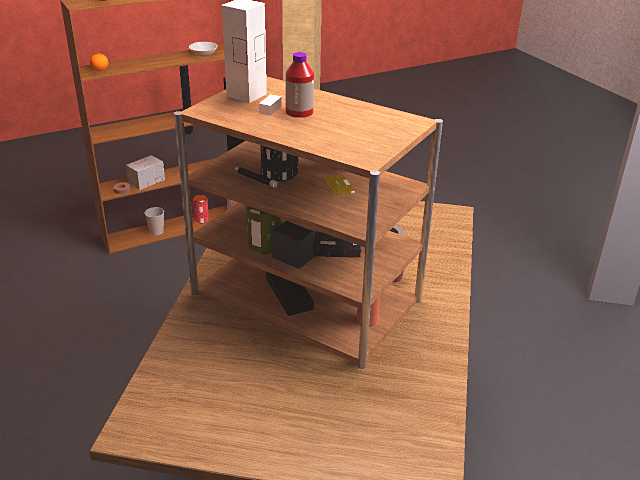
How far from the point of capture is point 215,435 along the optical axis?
1553 millimetres

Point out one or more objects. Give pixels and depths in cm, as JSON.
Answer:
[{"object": "marker", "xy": [256, 176], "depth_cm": 175.0}, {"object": "box", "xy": [292, 244], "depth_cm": 172.0}]

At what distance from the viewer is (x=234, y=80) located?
1723mm

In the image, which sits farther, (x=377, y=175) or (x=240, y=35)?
(x=240, y=35)

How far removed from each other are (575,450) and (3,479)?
1802mm

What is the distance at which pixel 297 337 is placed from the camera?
71.49 inches

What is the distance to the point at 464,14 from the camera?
209.50 inches

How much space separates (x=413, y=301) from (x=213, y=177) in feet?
1.979

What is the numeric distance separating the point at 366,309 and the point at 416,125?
42.2 cm

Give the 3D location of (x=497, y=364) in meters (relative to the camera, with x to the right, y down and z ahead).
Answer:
(0.655, 0.460, 2.740)

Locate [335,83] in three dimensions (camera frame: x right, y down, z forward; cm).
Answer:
(10.5, -106.1, 503.4)

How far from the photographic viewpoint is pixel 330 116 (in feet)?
5.500

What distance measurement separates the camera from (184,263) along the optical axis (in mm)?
3241

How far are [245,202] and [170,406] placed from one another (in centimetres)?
48.1

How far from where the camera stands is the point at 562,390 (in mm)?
2634

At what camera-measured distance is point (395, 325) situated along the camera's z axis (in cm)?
185.6

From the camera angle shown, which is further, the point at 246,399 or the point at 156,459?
the point at 246,399

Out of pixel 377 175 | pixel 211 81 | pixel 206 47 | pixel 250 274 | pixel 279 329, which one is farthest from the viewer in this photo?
pixel 211 81
